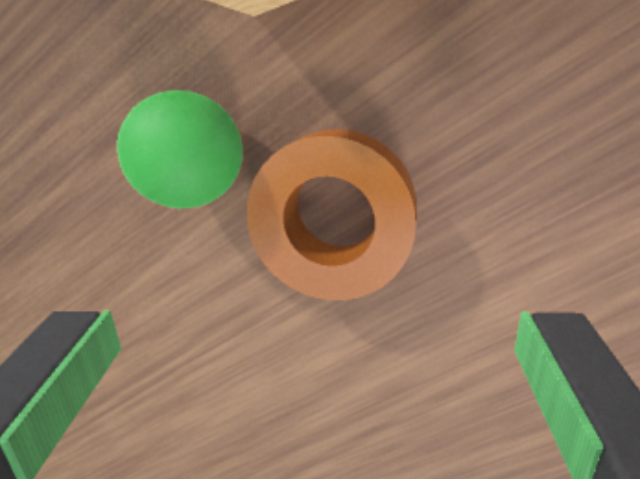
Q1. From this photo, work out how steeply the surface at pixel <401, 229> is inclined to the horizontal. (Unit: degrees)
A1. 0°

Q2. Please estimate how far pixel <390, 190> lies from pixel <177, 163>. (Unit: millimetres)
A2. 66 mm

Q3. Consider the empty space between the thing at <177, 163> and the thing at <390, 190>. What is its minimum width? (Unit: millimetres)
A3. 6 mm

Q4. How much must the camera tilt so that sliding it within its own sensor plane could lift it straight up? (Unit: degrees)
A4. 65°

